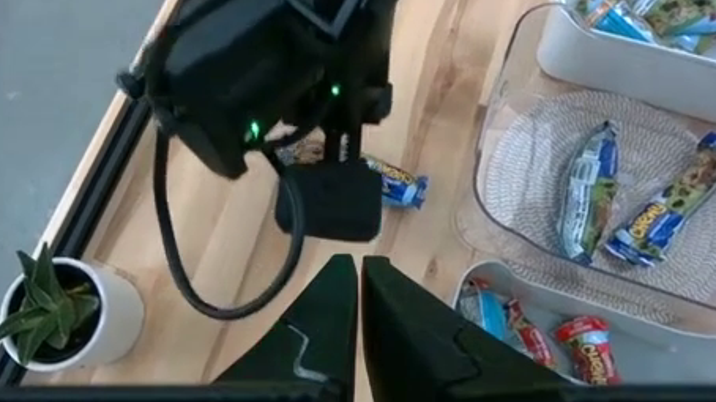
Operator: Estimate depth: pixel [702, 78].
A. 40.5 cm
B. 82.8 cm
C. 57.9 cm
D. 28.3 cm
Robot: A
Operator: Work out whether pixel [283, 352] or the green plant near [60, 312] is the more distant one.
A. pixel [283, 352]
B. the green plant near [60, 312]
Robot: B
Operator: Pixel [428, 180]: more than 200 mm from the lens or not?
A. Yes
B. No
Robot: A
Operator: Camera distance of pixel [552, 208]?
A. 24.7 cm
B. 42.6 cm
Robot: B
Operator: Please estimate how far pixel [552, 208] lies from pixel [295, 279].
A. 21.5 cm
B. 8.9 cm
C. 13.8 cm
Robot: A
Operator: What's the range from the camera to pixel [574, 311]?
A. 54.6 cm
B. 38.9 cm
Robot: B
